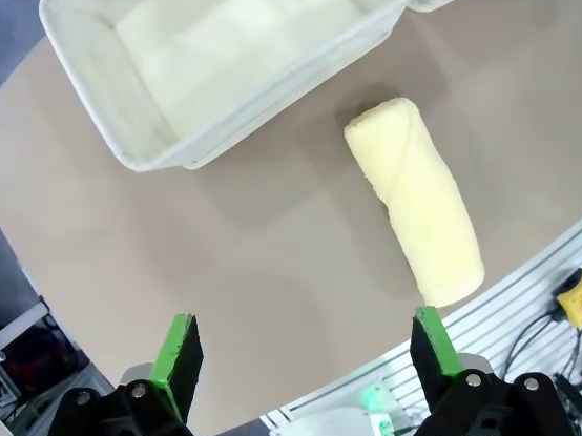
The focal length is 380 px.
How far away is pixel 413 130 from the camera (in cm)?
33.1

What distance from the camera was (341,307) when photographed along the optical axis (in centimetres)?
44.3

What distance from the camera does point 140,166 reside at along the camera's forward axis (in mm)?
279

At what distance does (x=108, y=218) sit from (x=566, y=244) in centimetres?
72.9

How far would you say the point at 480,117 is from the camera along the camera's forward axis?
38.8 centimetres

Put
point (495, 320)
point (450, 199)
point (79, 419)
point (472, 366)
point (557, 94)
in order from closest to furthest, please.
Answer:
point (79, 419) → point (472, 366) → point (450, 199) → point (557, 94) → point (495, 320)

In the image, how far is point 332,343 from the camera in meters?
0.453

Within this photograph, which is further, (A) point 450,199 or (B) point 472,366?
(A) point 450,199

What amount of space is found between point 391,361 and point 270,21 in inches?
21.88

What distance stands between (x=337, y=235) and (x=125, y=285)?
0.274m

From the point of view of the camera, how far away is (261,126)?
40.5 centimetres

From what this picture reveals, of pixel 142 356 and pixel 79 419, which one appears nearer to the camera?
pixel 79 419

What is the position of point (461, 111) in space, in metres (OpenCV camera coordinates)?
(0.192, -0.119, 0.389)

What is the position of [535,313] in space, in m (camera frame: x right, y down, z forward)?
(0.448, 0.177, 0.586)

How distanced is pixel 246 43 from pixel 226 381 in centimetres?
41.9

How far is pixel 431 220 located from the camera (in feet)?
1.137

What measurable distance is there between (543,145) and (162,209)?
46.7cm

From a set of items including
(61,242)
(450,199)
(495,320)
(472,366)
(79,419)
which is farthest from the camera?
(495,320)

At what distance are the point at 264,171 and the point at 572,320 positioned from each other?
0.602 metres

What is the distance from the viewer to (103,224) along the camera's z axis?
0.437 m

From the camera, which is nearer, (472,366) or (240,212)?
(472,366)

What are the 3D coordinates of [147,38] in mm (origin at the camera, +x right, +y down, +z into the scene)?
(-164, -204, 381)

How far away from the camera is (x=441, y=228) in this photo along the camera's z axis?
347 millimetres
